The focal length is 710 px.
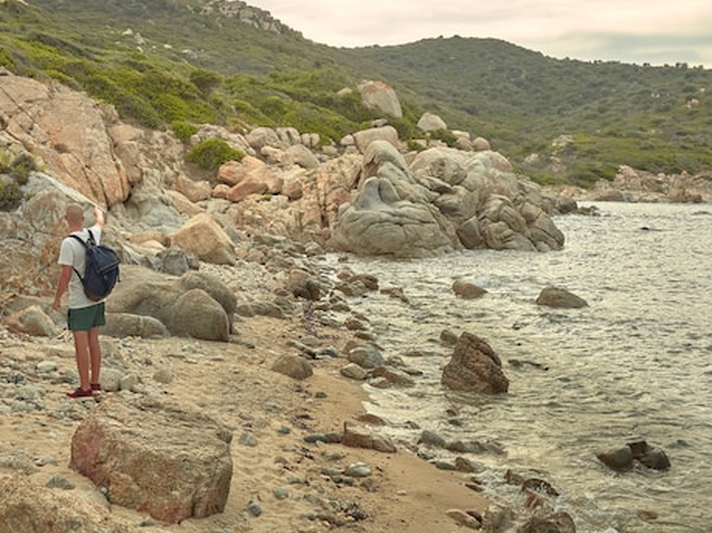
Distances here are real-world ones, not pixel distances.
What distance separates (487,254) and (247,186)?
1557 centimetres

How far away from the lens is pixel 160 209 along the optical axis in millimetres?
31794

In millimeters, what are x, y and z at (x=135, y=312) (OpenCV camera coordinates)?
(-4852, 1007, 15627)

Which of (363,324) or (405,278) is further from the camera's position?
(405,278)

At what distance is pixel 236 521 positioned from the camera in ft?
24.9

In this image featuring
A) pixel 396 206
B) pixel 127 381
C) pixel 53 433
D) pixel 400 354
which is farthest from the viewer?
pixel 396 206

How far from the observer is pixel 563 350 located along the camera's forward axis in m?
18.8

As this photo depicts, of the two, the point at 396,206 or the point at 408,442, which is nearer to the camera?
the point at 408,442

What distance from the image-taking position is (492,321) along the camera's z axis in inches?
890

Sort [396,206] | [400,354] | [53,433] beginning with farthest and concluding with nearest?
1. [396,206]
2. [400,354]
3. [53,433]

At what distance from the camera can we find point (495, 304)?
2558cm

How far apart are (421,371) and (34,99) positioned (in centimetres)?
2288

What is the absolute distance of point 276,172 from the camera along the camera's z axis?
49614 mm

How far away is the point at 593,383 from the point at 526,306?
953 cm

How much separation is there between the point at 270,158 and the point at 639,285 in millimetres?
31992

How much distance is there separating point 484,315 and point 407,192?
20727mm

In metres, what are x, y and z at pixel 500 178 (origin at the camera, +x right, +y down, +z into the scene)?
(10.15, -6.17, 49.89)

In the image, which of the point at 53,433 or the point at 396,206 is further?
the point at 396,206

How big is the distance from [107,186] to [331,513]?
77.9 feet

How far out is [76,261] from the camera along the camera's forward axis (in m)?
10.1

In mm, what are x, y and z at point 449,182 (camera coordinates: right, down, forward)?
(6265, -5693, 47722)

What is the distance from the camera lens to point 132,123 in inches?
1919

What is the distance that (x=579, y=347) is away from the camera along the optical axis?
62.9 feet
